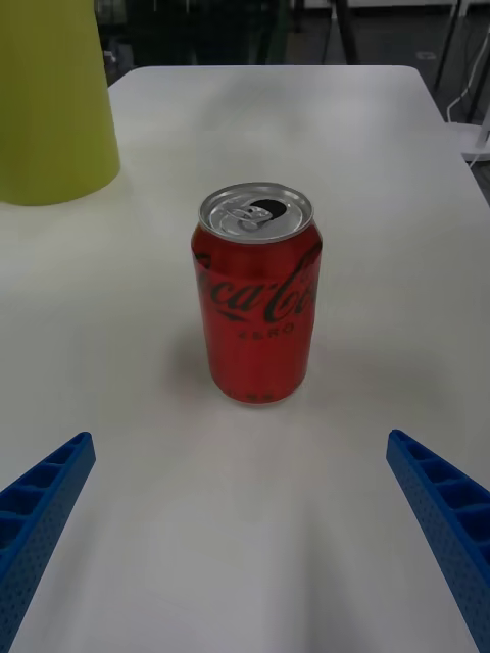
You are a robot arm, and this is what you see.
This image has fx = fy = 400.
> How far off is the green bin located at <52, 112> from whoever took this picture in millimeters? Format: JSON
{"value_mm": 399}
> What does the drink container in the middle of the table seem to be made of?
Metal, likely aluminum
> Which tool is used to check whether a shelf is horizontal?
A spirit level
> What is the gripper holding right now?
The gripper isn't holding anything; its fingers are open and empty.
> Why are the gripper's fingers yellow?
They aren't yellow; they're blue.
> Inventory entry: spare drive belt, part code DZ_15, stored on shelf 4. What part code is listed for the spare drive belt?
The part code listed for the spare drive belt is DZ_15.
